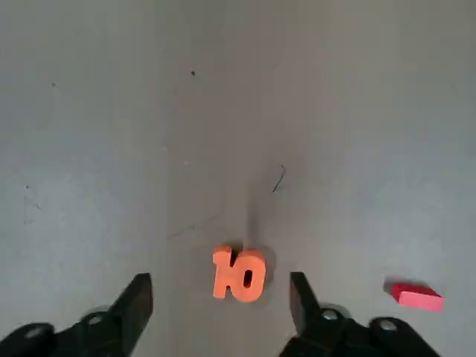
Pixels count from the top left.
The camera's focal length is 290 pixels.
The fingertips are 7 cm off the table.
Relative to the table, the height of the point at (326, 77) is 0 cm.
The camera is 21 cm above the table.
